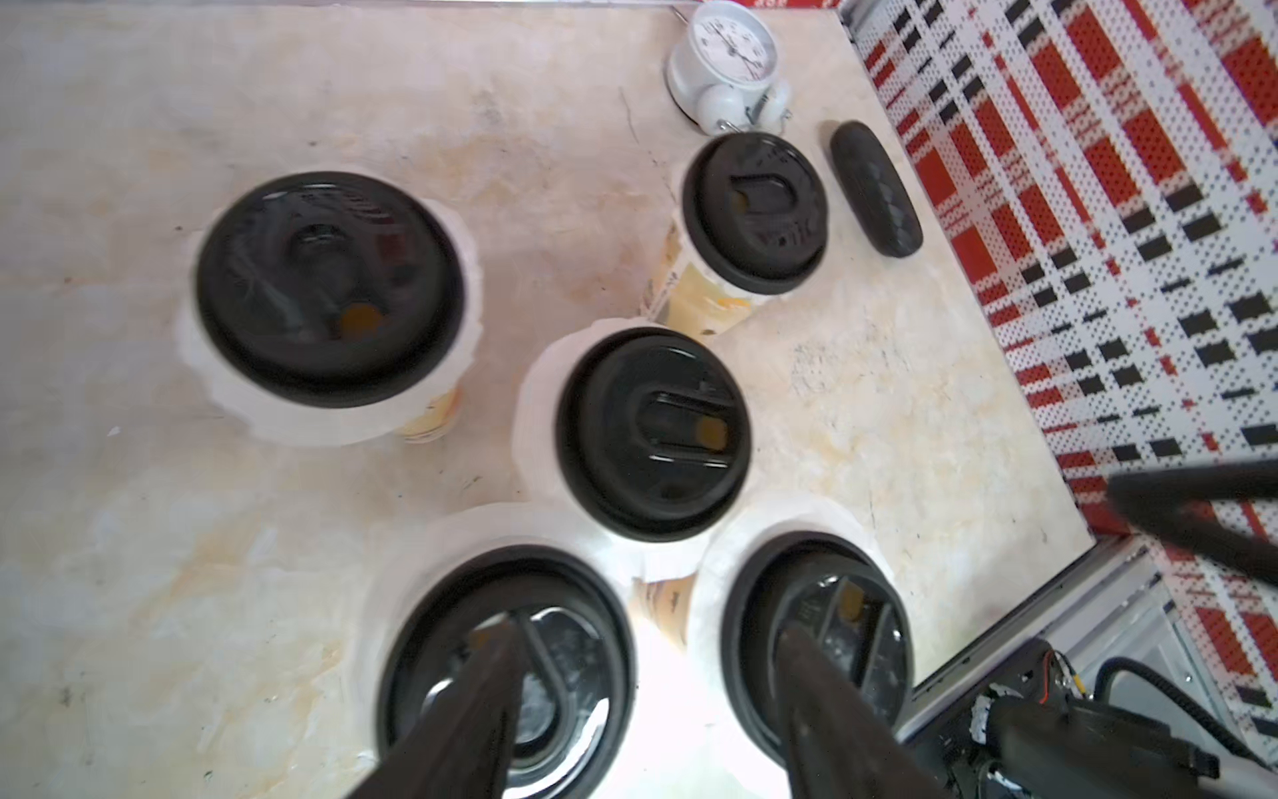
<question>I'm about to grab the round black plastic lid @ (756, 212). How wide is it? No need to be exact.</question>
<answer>About 0.08 m, judging by the image.</answer>
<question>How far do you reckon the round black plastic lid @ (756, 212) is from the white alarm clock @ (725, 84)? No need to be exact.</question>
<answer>They're about 0.29 m apart.</answer>
